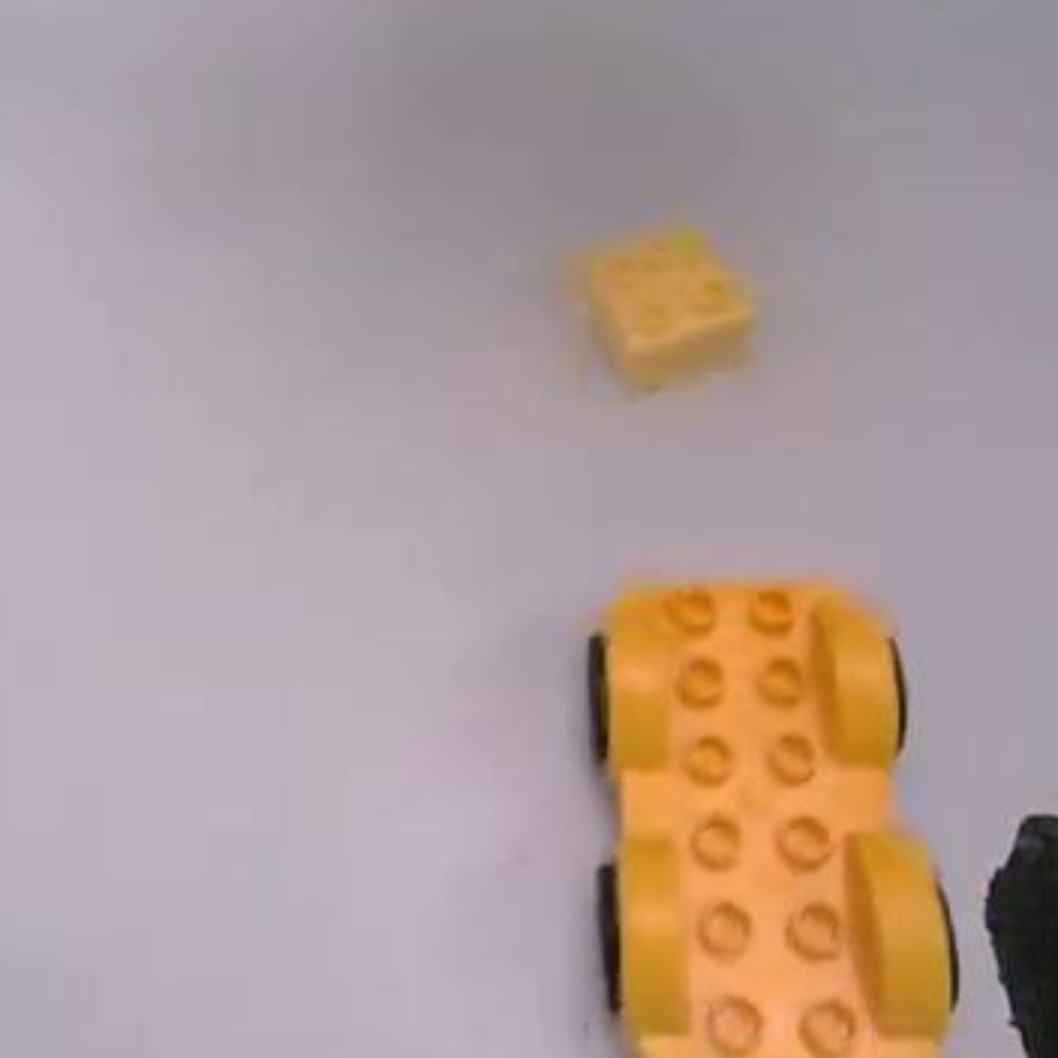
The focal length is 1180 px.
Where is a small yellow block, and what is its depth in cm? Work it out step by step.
Location: (668, 308)
Edges: (645, 234), (692, 377)
Size in the image = √((692 − 645)² + (377 − 234)²) = 151 px
Physical size ≈ 4.0 cm
Depth = focal length × physical size ÷ size in the image = 1180 × 4.0 ÷ 151 = 31.3 cm
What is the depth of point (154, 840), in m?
0.254
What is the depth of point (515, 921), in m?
0.237
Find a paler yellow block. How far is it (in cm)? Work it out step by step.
Location: (773, 924)
Edges: (619, 838), (899, 826)
Size in the image = √((899 − 619)² + (838 − 826)²) = 280 px
Physical size ≈ 5.2 cm
Depth = focal length × physical size ÷ size in the image = 1180 × 5.2 ÷ 280 = 21.9 cm
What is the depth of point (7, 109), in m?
0.401
